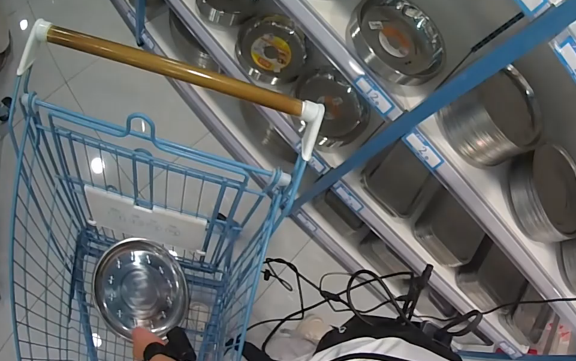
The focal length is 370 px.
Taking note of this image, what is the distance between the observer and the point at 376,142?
0.803m

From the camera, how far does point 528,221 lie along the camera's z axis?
670 millimetres

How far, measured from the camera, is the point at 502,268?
3.250 ft

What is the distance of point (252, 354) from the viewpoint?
58.8 centimetres

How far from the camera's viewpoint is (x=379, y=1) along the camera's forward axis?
2.213 feet

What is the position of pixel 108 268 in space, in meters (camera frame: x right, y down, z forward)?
(-0.404, 0.183, 0.720)

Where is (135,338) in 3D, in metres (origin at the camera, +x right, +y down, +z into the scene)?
(-0.308, 0.286, 0.612)

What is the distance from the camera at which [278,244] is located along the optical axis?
1448 millimetres

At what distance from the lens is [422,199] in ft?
3.429

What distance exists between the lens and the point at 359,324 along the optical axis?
0.481 m

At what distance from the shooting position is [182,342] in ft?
1.935
